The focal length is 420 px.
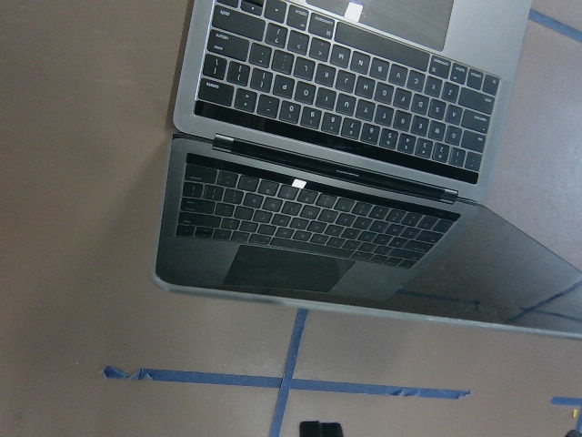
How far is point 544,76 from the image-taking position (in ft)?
1.418

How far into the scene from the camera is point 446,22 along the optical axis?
38.2 cm

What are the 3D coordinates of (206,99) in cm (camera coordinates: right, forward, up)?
(-6.6, 33.0, 9.4)

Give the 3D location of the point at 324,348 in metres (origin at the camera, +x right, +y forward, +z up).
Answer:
(0.031, 0.401, -0.120)

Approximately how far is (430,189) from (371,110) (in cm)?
9.6

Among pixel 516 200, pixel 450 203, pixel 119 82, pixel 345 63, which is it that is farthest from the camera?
pixel 516 200

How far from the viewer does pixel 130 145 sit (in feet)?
1.071

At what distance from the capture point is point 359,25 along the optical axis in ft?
1.176

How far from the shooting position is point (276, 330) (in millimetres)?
384

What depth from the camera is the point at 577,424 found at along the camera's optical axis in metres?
0.521

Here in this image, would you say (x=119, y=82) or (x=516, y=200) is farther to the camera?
(x=516, y=200)

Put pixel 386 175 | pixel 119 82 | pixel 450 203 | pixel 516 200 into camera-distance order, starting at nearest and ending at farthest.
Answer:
pixel 119 82, pixel 386 175, pixel 450 203, pixel 516 200

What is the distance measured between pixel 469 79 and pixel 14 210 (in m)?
0.401

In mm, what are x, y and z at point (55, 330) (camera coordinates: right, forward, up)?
(-184, 329, -85)

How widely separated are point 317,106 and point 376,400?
0.961 feet

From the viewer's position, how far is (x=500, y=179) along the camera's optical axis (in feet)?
1.423

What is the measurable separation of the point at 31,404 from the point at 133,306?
0.355 feet

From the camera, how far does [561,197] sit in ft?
1.512

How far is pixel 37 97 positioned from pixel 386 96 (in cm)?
27.7

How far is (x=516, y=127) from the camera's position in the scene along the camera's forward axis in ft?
1.413

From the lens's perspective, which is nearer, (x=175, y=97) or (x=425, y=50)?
(x=175, y=97)

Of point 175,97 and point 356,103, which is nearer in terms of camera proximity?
point 175,97

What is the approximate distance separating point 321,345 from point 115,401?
0.184 m
